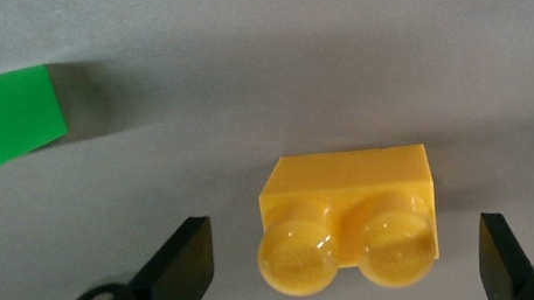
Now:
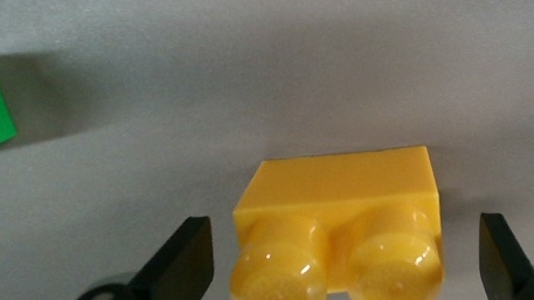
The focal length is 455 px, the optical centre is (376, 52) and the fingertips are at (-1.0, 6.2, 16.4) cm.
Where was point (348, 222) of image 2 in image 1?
[356, 205]
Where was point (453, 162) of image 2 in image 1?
[448, 157]
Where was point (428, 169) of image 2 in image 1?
[425, 163]
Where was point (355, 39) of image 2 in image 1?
[362, 50]
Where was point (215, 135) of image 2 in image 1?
[240, 134]
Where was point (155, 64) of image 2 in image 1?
[189, 72]
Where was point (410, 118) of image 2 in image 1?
[410, 119]
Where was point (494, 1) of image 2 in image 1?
[482, 18]
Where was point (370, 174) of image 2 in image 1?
[375, 166]
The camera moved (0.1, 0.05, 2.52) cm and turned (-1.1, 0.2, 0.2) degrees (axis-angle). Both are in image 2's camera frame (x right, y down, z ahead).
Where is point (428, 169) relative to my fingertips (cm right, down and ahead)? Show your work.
Match in image 1: (425, 163)
Lens distortion: small
With the camera's turn undone = (425, 163) rotated by (1.1, -0.2, -0.2) degrees = (424, 154)
Parallax in y = 154 − 169 = -15 px
Pixels from centre = 154 − 52 = 102 px
Depth = (focal length × move down − pixels from centre × move ahead) ÷ parallax = (455 × 0.05 − 102 × 2.52) ÷ (-15) = (22.75 − 257.04) ÷ (-15) = -234.29 ÷ (-15) = 15.6 cm
Right of the camera = (x − centre x) × depth ÷ focal length = (428 − 376) × 15.6 ÷ 455 = 1.8 cm
Down from the camera = (y − centre y) × depth ÷ focal length = (169 − 52) × 15.6 ÷ 455 = 4.0 cm
From the fingertips = (right, down, depth) − fingertips = (1.8, 4.0, 15.6) − (-1.0, 6.2, 16.4) = (2.8, -2.2, -0.8) cm
Is that point where the fingertips would close? no
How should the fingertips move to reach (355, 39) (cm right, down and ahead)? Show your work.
Match in image 1: (362, 50)
Lens distortion: small
With the camera's turn undone = (362, 50) rotated by (1.1, -0.2, -0.2) degrees = (360, 41)
Parallax in x = 360 − 355 = 5 px, too small to triangulate
Estimated depth ≈ 16.1 cm
Right of the camera = (x − centre x) × depth ÷ focal length = (355 − 376) × 16.1 ÷ 455 = -0.7 cm
Down from the camera = (y − centre y) × depth ÷ focal length = (39 − 52) × 16.1 ÷ 455 = -0.5 cm
From the fingertips = (right, down, depth) − fingertips = (-0.7, -0.5, 16.1) − (-1.0, 6.2, 16.4) = (0.3, -6.7, -0.3) cm
Is that point where the fingertips would close? no
